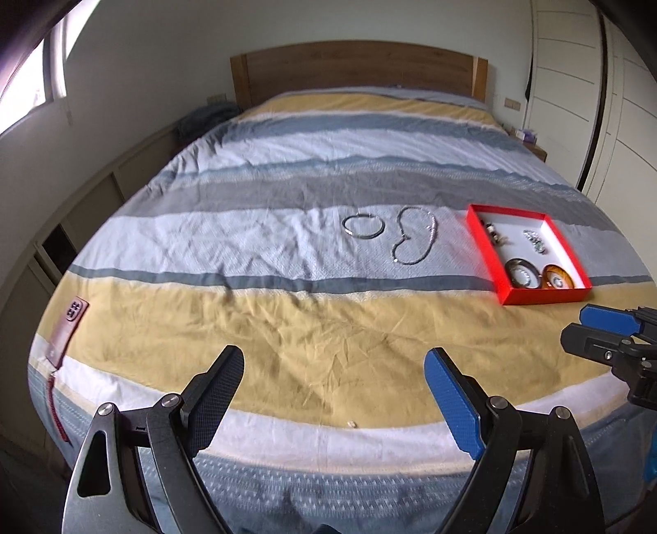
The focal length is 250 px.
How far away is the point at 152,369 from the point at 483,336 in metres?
0.418

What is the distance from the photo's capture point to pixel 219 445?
198 millimetres

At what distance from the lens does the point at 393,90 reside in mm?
1219

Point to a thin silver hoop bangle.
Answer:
(364, 226)

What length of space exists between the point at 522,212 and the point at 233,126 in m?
1.337

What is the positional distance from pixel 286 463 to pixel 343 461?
0.054 metres

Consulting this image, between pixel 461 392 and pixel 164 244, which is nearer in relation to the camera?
pixel 461 392

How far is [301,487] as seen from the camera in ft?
0.530

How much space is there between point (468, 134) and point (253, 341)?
1.182 metres

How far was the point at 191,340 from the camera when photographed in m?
0.281

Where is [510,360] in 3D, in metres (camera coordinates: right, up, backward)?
(0.211, -0.098, -0.238)

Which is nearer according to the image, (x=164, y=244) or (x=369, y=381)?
(x=369, y=381)

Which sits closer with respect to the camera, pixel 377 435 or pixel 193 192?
pixel 377 435

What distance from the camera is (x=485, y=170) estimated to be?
0.608 meters

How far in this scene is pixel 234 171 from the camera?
0.641m

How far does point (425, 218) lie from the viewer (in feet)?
1.422

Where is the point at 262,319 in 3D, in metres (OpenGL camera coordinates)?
(-0.090, -0.050, -0.305)

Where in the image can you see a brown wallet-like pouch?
[67,327]

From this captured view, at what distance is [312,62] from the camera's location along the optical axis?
4.133 ft

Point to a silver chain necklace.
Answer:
(414,240)
